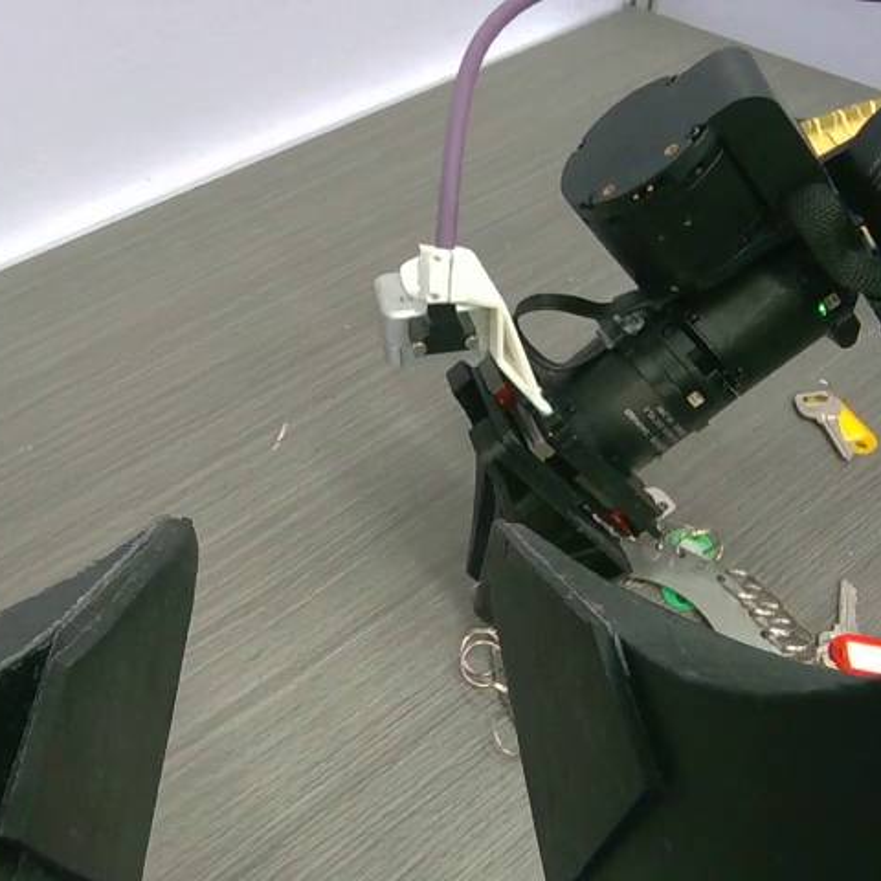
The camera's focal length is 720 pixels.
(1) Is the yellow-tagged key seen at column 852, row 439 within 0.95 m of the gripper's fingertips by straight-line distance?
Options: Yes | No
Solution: Yes
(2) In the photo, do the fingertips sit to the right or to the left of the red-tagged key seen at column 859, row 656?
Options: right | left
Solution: left
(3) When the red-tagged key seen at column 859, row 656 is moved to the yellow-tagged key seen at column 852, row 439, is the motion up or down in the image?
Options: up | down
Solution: up
